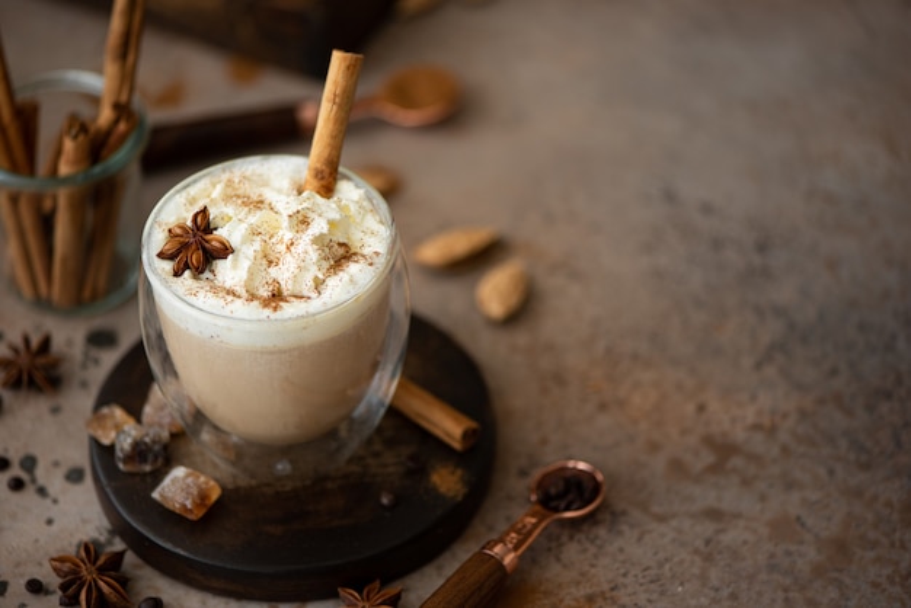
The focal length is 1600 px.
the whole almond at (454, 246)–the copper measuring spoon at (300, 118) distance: 9.2 cm.
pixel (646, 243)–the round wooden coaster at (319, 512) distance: 18.7 cm.
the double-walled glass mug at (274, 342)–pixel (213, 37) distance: 26.5 cm.
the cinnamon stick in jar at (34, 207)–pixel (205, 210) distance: 10.4 cm.
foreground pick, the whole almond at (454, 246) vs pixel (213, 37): The whole almond at (454, 246).
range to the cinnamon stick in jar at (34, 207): 53.5 cm.
